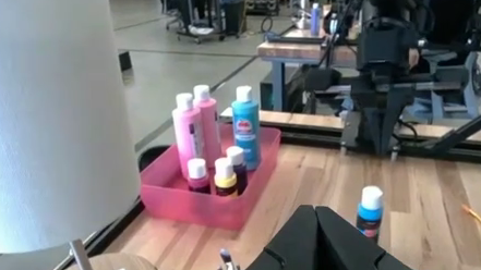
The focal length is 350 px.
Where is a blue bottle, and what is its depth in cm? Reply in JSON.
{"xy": [244, 108], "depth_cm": 64.7}
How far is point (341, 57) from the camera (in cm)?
172.6
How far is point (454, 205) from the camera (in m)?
0.603
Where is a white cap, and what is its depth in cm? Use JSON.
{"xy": [196, 163], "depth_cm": 54.2}
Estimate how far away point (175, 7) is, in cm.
556.3
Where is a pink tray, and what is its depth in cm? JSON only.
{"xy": [172, 203], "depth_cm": 55.4}
